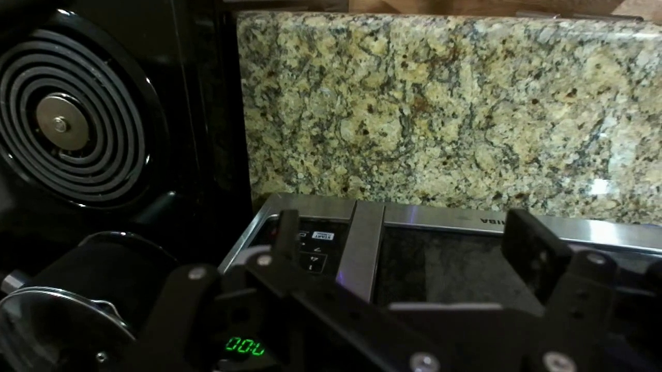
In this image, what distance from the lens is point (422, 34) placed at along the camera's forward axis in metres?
0.360

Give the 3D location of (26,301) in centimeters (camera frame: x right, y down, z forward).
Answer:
(-32.7, 12.3, 40.4)

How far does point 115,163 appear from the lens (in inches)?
16.35

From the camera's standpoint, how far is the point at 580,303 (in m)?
0.090

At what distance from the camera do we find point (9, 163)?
1.471 feet

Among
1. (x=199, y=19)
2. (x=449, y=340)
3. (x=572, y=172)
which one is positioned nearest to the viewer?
(x=449, y=340)

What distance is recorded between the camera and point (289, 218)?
5.65 inches

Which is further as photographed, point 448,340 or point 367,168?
point 367,168

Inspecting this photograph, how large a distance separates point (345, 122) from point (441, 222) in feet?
0.483

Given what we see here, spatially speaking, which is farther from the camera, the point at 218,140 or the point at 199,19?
the point at 218,140

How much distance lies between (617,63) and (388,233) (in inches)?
10.10

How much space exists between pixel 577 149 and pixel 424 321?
0.372m

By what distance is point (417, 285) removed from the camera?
30.8 centimetres

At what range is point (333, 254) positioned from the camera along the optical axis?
13.13 inches

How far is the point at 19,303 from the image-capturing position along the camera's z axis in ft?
1.336

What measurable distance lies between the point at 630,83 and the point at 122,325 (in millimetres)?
541

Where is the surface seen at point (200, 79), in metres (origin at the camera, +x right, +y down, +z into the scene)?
(-0.127, -0.103, 0.362)

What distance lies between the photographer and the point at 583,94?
35.8cm

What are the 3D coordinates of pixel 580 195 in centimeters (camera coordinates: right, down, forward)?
(26.0, 0.9, 40.0)

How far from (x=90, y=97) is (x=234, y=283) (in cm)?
36.7

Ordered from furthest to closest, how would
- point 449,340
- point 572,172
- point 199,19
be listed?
point 572,172
point 199,19
point 449,340

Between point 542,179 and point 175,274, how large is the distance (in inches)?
15.61

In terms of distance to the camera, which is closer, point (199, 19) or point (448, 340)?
point (448, 340)
